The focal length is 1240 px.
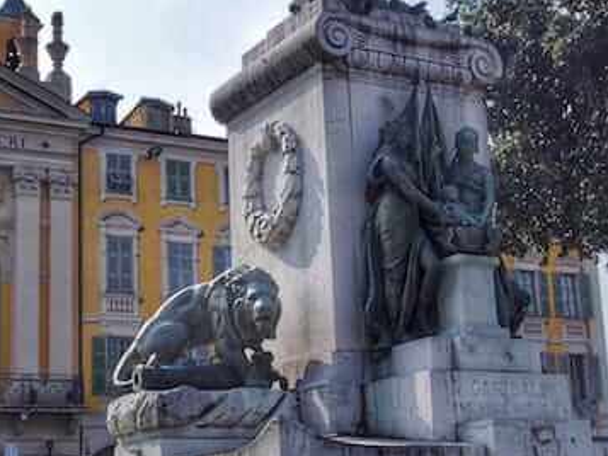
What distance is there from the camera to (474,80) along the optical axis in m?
9.27

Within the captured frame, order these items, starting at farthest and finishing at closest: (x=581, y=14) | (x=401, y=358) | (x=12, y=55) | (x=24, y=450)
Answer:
1. (x=12, y=55)
2. (x=24, y=450)
3. (x=581, y=14)
4. (x=401, y=358)

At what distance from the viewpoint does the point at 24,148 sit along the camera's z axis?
1664 inches

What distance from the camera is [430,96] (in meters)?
8.96

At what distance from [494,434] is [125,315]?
118ft

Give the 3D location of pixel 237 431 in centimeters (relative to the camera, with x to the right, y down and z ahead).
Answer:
(-41, 126, 776)

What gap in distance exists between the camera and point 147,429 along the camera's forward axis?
772 cm

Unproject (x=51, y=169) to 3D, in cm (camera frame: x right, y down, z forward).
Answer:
(-858, -201, 4257)

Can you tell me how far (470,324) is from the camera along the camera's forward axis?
7.96m

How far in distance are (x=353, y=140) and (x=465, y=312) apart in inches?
61.1

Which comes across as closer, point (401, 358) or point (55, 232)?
point (401, 358)

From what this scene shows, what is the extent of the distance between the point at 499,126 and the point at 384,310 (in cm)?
969

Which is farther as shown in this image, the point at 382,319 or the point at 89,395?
the point at 89,395

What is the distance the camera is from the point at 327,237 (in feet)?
28.2

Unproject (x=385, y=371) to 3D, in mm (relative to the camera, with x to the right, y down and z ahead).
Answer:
(539, 945, 8201)

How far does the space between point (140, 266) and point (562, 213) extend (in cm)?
2730

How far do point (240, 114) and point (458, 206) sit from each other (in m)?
2.28

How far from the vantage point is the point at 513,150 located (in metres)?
17.5

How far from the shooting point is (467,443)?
7.36 meters

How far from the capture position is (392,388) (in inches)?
313

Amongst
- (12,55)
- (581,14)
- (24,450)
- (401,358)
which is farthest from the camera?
(12,55)

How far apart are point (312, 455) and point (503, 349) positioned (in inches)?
72.4

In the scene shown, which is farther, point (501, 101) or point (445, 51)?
point (501, 101)
